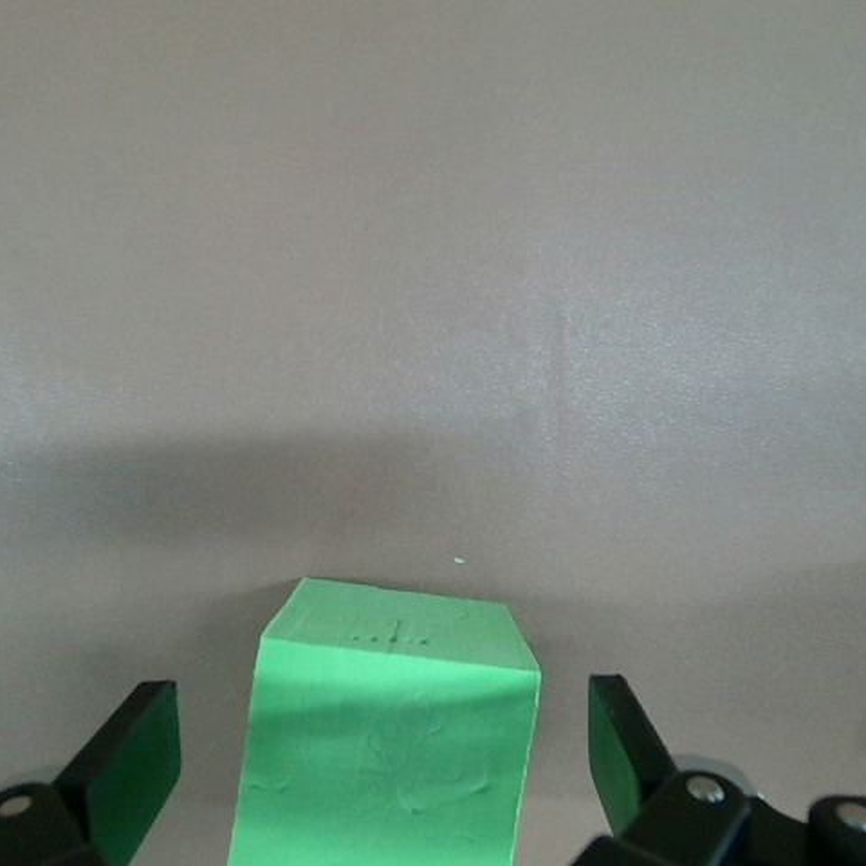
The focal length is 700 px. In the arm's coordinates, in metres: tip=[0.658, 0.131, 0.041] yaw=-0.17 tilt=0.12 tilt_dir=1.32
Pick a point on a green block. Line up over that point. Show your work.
Green block: at (396, 699)
Going straight down, the gripper lands at: (384, 689)
Gap right in the image ≈ 0.004 m
Gap up in the image ≈ 0.005 m
Image right, in the arm's axes = (cos(yaw), sin(yaw)) = (cos(-0.17), sin(-0.17)) = (0.986, -0.169)
Image up, in the arm's axes = (-sin(yaw), cos(yaw)) = (0.169, 0.986)
Move = gap right × image right + gap up × image up = 0.004 × (0.986, -0.169) + 0.005 × (0.169, 0.986) = (0.005, 0.004) m
Target = tip + move = (0.658, 0.131) + (0.005, 0.004) = (0.663, 0.135) m
Length of the move = √(0.005² + 0.004²) = 0.006 m
Lined up already (within 0.02 m)? 0.006 < 0.02, so yes
